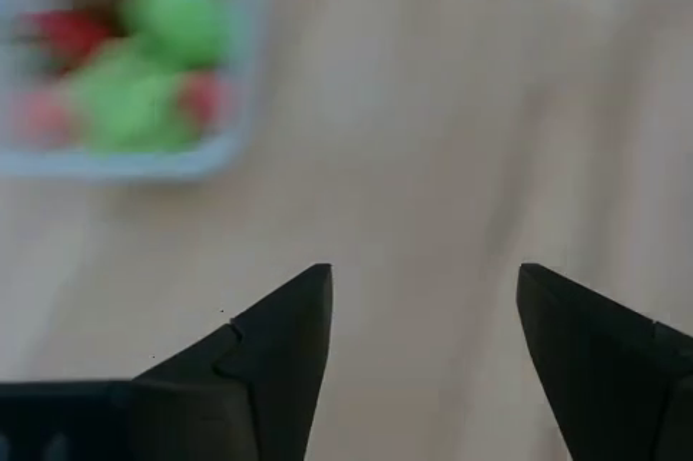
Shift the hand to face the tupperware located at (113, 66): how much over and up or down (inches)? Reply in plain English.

Shift it 5.5 inches to the left and 1.7 inches up.

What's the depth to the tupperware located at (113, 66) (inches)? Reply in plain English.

About 8.5 inches from the camera.

